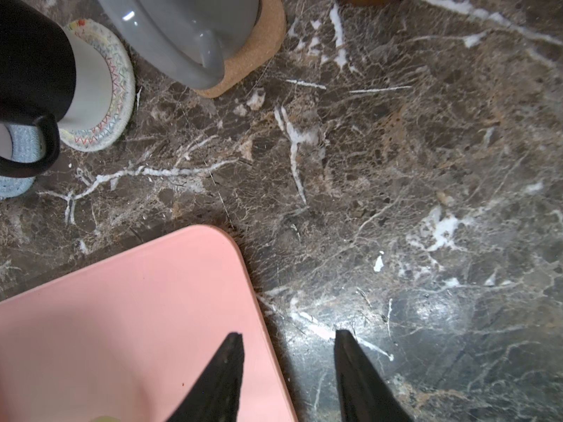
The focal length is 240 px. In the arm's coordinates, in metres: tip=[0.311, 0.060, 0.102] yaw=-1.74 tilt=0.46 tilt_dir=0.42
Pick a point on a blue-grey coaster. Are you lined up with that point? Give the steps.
Blue-grey coaster: at (23, 141)
Going straight down, the gripper lands at: (318, 268)
Gap right in the image ≈ -0.293 m
Gap up in the image ≈ 0.102 m
Image right, in the arm's axes = (cos(yaw), sin(yaw)) = (cos(-1.74), sin(-1.74)) = (-0.168, -0.986)
Image up, in the arm's axes = (-sin(yaw), cos(yaw)) = (0.986, -0.168)
Move = gap right · image right + gap up · image up = -0.293 · (-0.168, -0.986) + 0.102 · (0.986, -0.168) = (0.150, 0.272) m
Goal = tip + move = (0.311, 0.060) + (0.150, 0.272) = (0.461, 0.332) m
Distance to move = √(0.150² + 0.272²) = 0.311 m
Lined up (within 0.02 m)? 0.311 ≥ 0.02, so no
